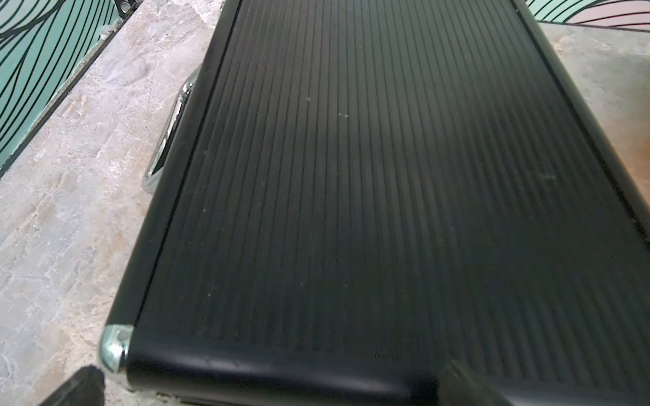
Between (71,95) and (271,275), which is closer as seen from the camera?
(271,275)

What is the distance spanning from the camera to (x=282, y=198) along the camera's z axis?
138mm

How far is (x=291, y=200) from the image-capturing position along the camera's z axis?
0.138 metres

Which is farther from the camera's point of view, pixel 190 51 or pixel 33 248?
pixel 190 51

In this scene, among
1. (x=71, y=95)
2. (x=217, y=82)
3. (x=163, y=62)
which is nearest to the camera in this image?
(x=217, y=82)

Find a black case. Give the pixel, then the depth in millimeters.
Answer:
(367, 164), 153 millimeters

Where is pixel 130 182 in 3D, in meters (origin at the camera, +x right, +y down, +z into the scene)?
(-0.131, -0.013, 0.208)

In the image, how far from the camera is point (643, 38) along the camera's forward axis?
358 millimetres

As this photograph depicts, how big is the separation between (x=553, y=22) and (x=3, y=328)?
0.539 m

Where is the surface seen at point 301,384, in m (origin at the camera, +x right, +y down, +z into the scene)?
(-0.008, 0.052, 0.106)

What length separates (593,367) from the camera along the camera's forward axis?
0.395ft

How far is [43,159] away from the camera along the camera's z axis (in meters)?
0.209

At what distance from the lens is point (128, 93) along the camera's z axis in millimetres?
252

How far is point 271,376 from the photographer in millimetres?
106

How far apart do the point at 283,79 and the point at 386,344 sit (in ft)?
0.425

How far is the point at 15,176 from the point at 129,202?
0.089 m

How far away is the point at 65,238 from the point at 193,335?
139mm

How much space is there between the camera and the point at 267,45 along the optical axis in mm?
193
